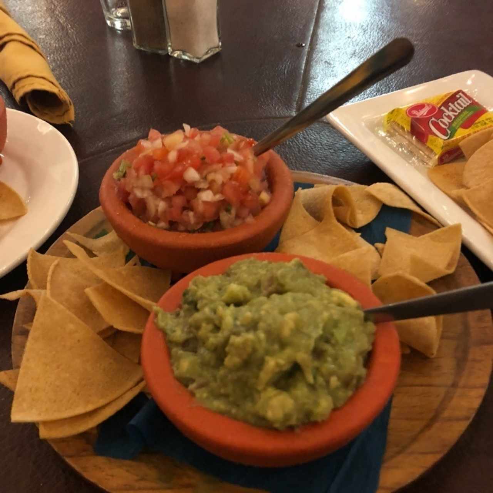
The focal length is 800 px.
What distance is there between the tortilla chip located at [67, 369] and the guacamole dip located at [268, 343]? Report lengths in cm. 12.4
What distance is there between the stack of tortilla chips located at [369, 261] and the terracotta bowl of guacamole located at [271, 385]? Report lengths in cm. 13.2
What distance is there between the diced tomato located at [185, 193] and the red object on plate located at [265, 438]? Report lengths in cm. 15.9
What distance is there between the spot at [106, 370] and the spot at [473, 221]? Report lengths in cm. 27.0
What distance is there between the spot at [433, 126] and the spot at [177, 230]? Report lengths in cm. 26.5
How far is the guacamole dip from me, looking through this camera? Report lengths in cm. 36.8
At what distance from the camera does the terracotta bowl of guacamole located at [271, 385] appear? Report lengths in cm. 36.6
